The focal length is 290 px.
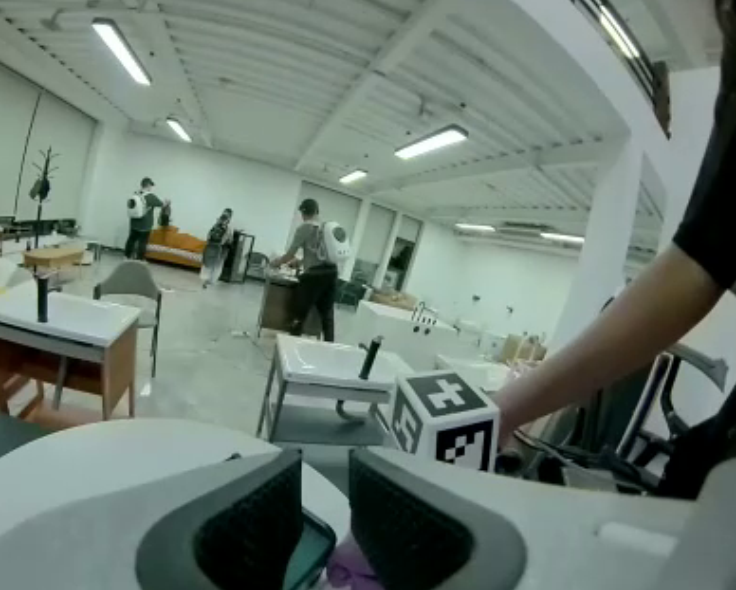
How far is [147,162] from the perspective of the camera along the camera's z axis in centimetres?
368.1

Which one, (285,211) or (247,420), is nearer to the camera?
(247,420)

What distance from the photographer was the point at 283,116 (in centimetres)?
345.1

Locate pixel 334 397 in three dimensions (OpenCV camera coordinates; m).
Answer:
(-0.133, 0.431, 1.148)

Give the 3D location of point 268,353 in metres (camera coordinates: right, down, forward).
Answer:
(-1.025, 0.612, 2.797)

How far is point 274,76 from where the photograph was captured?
8.237 feet

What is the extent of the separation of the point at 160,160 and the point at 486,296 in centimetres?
618.8

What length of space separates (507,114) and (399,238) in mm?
2630

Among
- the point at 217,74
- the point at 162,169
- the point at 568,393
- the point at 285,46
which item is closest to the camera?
the point at 568,393

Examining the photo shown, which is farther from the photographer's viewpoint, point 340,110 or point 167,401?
point 340,110

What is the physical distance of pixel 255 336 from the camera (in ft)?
10.187

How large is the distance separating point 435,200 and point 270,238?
2897 millimetres

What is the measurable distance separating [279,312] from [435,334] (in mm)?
2367

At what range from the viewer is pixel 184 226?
4083 millimetres

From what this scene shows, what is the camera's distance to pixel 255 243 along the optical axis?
4499 millimetres

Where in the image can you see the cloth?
[357, 583]

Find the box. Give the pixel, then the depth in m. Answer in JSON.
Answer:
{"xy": [308, 560], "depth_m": 0.183}

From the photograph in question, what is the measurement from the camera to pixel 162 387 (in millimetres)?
1646

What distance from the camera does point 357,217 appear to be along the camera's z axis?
481.9 centimetres
